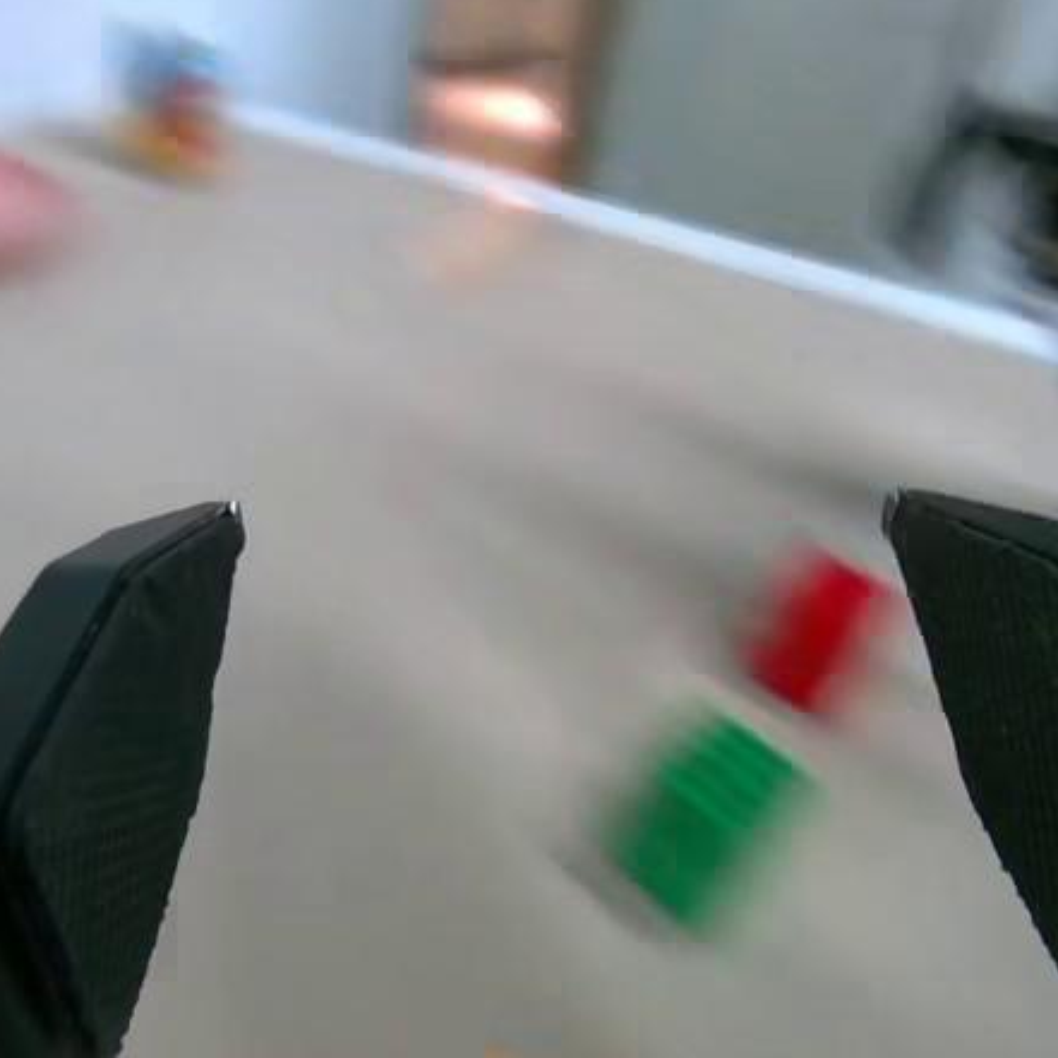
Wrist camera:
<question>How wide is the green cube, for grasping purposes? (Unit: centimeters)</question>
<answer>2.7 cm</answer>
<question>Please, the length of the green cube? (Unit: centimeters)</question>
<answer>4.5 cm</answer>
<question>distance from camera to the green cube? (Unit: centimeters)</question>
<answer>21.8 cm</answer>
